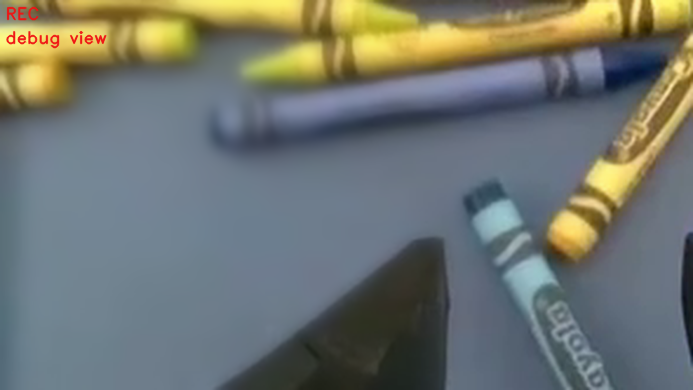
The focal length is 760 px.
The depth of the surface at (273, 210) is 15.9 centimeters.
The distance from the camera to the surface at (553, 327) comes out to 13.9 centimeters.
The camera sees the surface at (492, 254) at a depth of 14.5 centimeters.
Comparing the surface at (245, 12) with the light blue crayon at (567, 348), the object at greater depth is the surface at (245, 12).
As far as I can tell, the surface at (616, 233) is 14.1 centimeters from the camera.
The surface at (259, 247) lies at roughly 15.8 centimeters from the camera.
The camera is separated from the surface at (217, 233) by 16.0 centimeters.
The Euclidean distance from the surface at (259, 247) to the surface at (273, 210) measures 0.8 centimeters.
